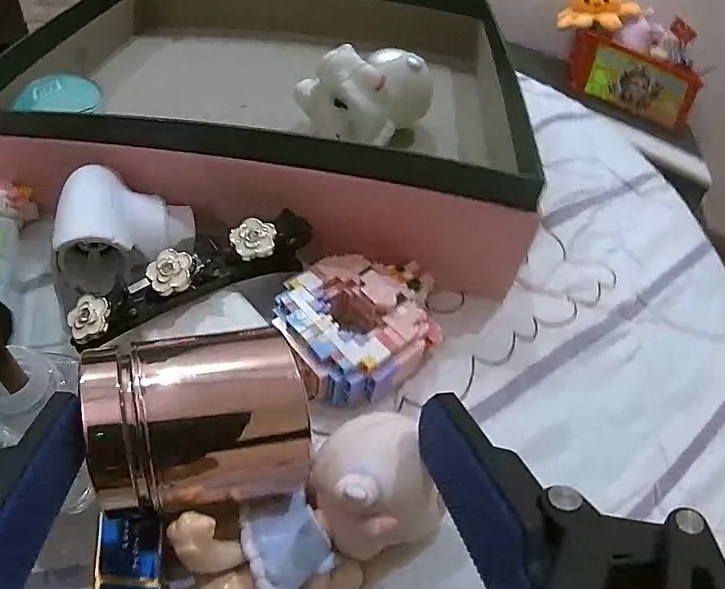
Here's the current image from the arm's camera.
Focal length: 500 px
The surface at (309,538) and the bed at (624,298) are 17.5cm apart.
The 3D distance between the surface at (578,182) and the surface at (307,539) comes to 23.6cm.
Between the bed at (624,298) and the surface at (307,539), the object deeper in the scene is the bed at (624,298).
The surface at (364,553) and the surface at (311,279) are 9.4cm apart.
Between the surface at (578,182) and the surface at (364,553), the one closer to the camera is the surface at (364,553).
